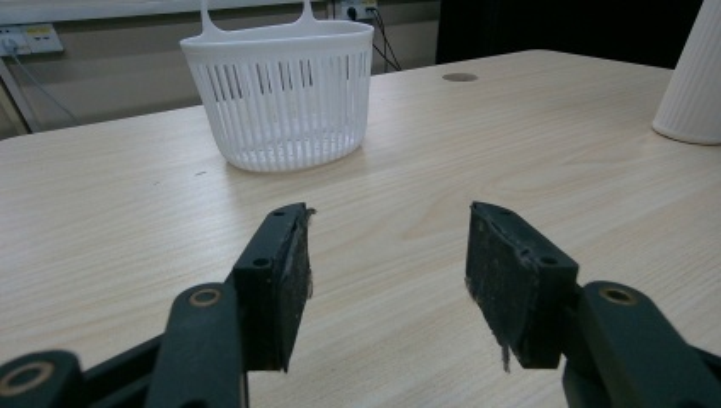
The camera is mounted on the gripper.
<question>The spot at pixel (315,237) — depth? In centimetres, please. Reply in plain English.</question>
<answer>The spot at pixel (315,237) lies at roughly 21.9 cm from the camera.</answer>
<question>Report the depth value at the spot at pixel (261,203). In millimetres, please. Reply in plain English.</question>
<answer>The distance between the lens and the spot at pixel (261,203) is 254 mm.</answer>
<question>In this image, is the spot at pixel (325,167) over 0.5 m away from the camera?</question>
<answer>No.</answer>
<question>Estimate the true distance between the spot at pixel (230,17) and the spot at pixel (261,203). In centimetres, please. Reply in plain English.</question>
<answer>A straight line from the spot at pixel (230,17) to the spot at pixel (261,203) would be 141.8 cm long.</answer>
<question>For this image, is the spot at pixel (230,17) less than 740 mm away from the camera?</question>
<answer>No.</answer>
